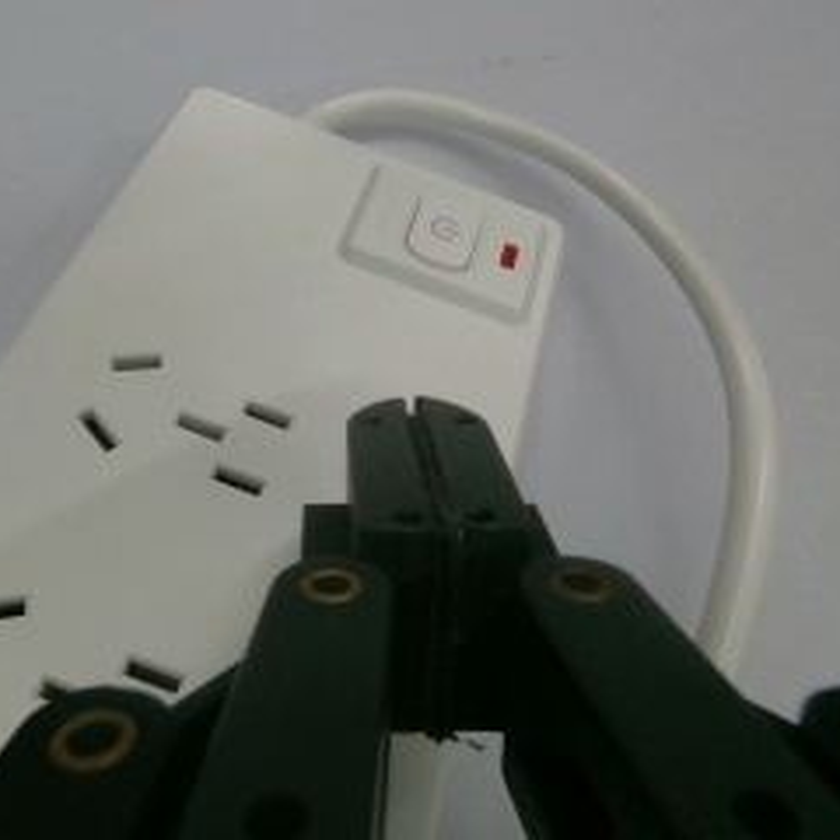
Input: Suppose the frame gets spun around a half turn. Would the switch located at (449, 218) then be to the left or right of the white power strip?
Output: left
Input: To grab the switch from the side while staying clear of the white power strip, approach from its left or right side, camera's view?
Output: right
